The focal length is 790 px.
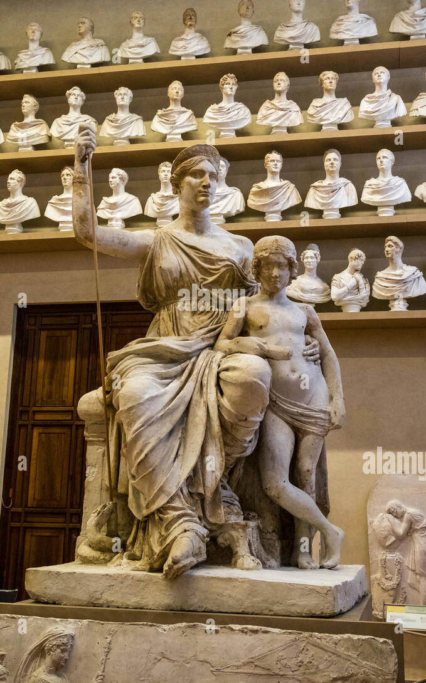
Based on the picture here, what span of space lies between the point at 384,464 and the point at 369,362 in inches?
37.1

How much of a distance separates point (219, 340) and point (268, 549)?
0.87 meters

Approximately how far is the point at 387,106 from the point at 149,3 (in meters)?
3.17

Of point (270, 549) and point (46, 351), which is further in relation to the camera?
point (46, 351)

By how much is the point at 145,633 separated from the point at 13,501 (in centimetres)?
570

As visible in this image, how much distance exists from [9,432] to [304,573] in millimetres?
5752

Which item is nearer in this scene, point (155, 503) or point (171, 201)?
point (155, 503)

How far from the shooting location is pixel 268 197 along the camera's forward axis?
7.58m

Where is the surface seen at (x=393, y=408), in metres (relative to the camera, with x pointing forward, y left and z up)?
(7.25, -1.65, -0.61)

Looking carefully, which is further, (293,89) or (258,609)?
(293,89)

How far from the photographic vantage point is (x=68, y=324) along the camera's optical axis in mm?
8316

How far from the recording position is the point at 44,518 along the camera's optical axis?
312 inches

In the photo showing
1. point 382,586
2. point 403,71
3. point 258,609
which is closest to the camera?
point 258,609

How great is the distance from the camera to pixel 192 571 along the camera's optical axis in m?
2.80

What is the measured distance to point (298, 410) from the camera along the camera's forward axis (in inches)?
125

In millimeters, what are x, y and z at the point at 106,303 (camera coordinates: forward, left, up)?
(8188, 1096, 393)

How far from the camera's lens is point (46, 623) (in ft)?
9.05

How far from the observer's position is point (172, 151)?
7973 mm

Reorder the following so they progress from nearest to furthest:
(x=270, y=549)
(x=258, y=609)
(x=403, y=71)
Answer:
1. (x=258, y=609)
2. (x=270, y=549)
3. (x=403, y=71)

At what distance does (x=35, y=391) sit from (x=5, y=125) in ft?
10.3

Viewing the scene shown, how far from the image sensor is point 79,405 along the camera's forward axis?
3368mm

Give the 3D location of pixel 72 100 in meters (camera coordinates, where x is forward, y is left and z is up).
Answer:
(8.29, 1.48, 2.53)

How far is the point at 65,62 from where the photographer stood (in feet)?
28.9
